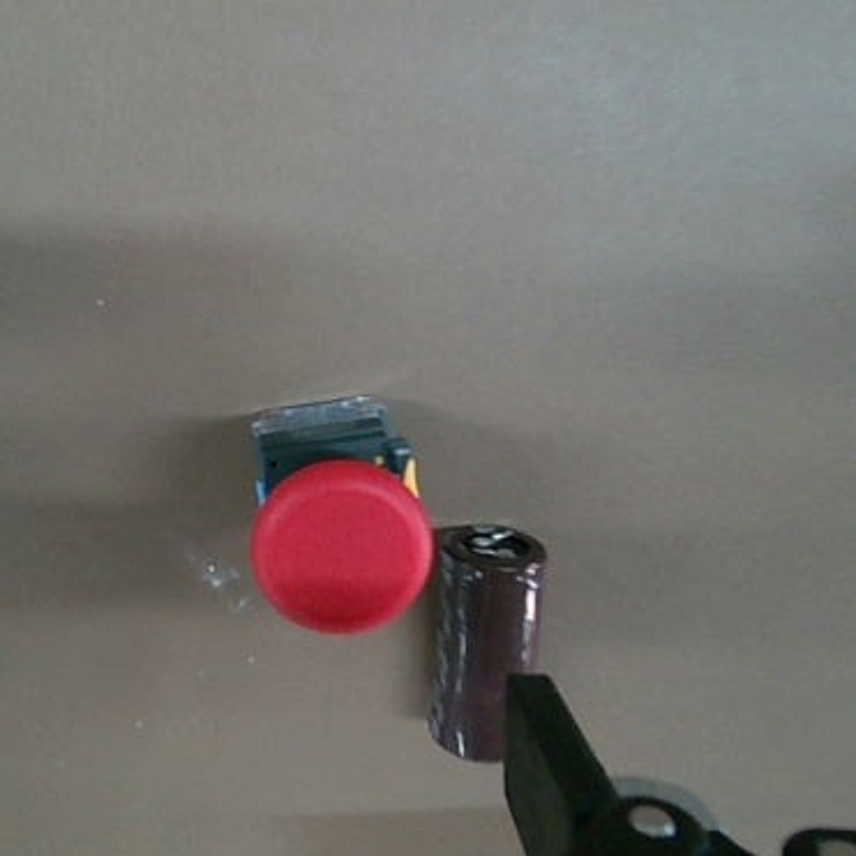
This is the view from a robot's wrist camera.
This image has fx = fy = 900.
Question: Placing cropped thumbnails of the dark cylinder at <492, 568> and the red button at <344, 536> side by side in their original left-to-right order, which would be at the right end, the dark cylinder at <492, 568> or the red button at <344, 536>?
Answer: the dark cylinder

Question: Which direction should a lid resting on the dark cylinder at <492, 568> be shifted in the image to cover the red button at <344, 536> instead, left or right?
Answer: left

